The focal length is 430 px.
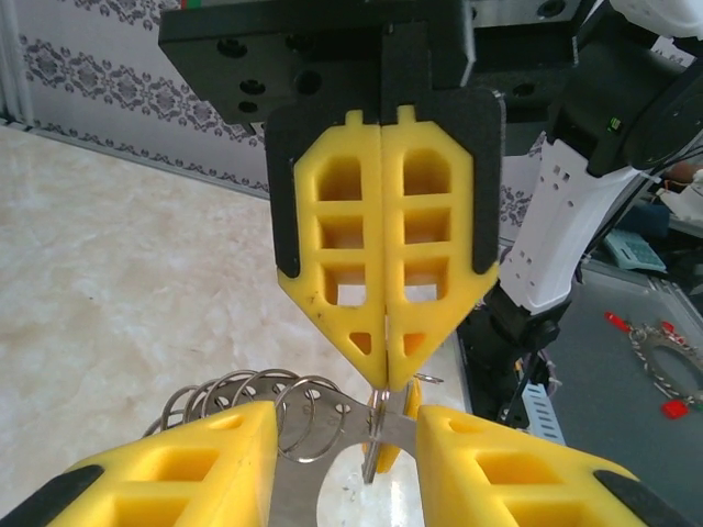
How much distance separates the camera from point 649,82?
0.274 metres

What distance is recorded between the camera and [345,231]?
0.341 feet

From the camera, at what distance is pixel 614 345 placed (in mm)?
699

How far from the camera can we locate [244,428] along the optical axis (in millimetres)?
78

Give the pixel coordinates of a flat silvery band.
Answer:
[299,483]

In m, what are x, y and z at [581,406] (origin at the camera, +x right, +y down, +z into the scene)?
(0.319, 0.188, 0.576)

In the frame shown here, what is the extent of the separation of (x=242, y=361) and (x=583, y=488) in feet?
1.444

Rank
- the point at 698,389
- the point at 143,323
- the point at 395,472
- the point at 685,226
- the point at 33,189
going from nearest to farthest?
1. the point at 395,472
2. the point at 143,323
3. the point at 33,189
4. the point at 698,389
5. the point at 685,226

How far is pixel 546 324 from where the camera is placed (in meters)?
0.476

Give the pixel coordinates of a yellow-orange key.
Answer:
(410,402)

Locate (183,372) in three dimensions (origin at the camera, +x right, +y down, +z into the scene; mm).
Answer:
(-164, 108, 440)

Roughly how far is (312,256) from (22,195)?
0.608 metres

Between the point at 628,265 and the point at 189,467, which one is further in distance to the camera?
the point at 628,265

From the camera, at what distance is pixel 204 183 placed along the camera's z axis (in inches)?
26.90

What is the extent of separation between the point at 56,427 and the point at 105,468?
38.4 centimetres

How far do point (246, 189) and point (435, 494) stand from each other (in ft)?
2.303

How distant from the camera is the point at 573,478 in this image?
0.063m

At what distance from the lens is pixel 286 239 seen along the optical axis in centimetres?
10.0

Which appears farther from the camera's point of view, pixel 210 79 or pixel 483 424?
pixel 210 79
